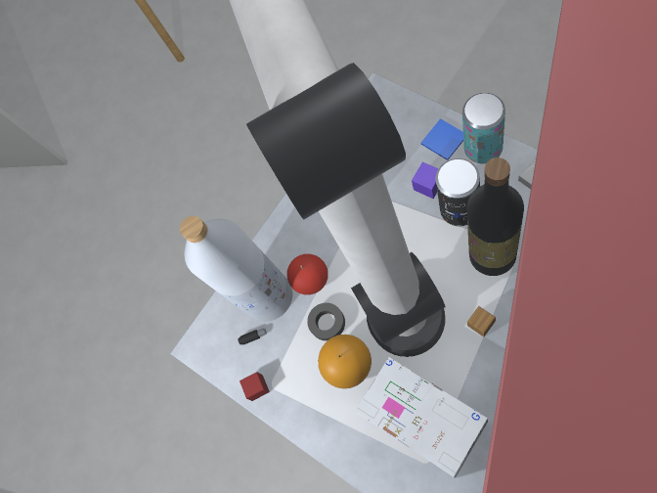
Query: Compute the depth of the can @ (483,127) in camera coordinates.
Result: 985 mm
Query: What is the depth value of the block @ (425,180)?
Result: 1065 mm
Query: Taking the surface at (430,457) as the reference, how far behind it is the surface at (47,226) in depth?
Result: 1277 mm
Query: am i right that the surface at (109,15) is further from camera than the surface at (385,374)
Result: yes
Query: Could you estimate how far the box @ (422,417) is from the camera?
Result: 909 mm
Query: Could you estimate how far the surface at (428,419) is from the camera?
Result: 907 mm
